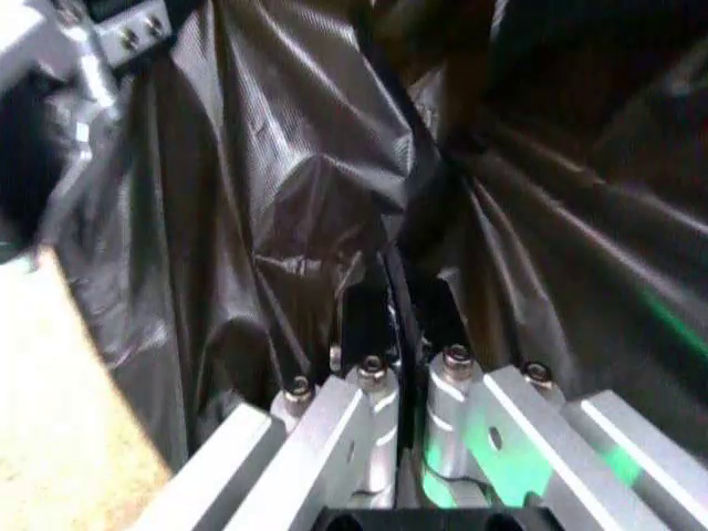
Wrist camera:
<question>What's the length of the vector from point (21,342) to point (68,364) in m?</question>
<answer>0.074</answer>
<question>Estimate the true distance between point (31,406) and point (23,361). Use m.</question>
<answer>0.049</answer>
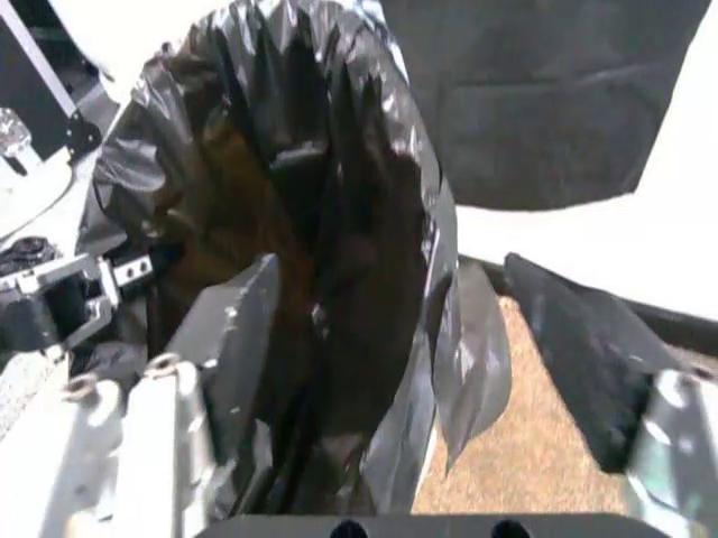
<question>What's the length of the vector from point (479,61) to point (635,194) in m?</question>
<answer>0.247</answer>
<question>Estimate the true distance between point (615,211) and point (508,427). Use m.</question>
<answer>0.256</answer>
